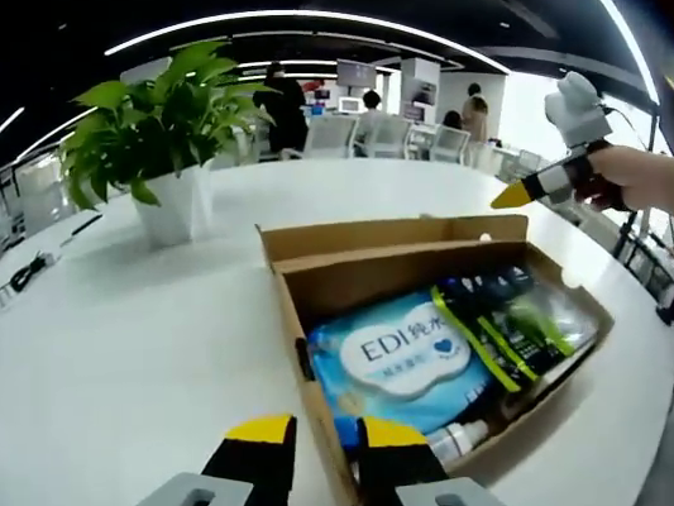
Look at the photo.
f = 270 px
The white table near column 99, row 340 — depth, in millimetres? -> 215 millimetres
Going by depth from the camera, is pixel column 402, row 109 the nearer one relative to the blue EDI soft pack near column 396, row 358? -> no
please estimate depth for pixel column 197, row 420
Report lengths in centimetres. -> 16.4 centimetres
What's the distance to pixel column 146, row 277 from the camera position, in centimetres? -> 32.5 centimetres
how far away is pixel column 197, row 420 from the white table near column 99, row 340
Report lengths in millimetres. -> 187 millimetres
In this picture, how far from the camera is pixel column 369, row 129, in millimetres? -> 2406 millimetres
